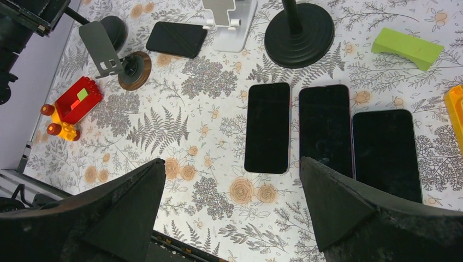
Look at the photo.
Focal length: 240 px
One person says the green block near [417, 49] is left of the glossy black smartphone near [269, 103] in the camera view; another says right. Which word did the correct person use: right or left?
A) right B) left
A)
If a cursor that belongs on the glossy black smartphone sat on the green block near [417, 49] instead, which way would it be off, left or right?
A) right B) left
A)
